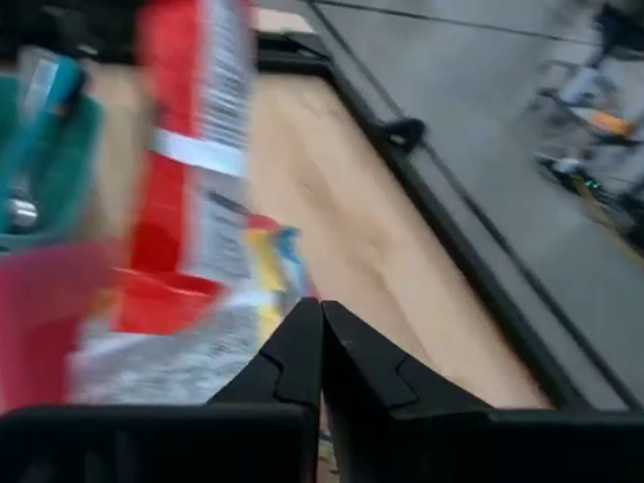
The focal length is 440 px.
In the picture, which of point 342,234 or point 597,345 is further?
point 597,345

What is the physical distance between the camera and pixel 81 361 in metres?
0.236

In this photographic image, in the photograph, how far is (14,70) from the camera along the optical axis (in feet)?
1.335

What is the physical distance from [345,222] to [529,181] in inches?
98.06

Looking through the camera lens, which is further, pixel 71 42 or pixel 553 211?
pixel 553 211

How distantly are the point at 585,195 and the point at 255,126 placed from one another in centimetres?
278.5

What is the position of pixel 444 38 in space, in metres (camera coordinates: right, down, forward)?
(0.990, -1.657, 3.675)

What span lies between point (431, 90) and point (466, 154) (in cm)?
63.5

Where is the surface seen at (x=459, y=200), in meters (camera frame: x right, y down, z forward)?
(0.676, -0.203, 2.251)

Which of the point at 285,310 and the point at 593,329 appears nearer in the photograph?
the point at 285,310

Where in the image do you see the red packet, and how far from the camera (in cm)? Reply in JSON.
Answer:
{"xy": [187, 160], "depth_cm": 11.4}

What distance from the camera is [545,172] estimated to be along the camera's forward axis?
2785mm

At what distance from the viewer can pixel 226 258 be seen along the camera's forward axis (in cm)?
12.3

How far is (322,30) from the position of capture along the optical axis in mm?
2976

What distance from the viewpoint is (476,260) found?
0.462 meters

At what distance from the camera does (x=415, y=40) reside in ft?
11.224

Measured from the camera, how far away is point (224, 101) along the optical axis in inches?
4.80

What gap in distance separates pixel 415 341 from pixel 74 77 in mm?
354
